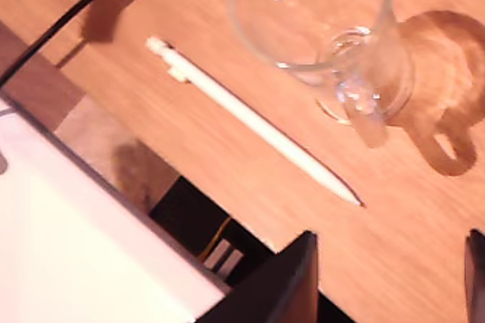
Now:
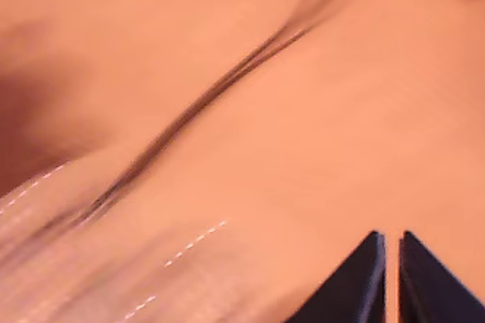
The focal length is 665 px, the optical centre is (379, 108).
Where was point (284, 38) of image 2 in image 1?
out of view
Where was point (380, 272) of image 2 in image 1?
on the gripper
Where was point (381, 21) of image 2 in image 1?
out of view
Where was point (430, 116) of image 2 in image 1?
out of view
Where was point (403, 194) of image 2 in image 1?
out of view
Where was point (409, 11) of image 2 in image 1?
out of view
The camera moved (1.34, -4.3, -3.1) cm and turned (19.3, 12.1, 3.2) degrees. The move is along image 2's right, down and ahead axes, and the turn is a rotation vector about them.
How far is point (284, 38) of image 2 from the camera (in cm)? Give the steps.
Same point in image 1: out of view, so can't triangulate
Depth by eye ≈ 48.3 cm
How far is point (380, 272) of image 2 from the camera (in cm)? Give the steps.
Same point in image 1: it moves with the camera, so can't triangulate
Depth by eye ≈ 11.2 cm
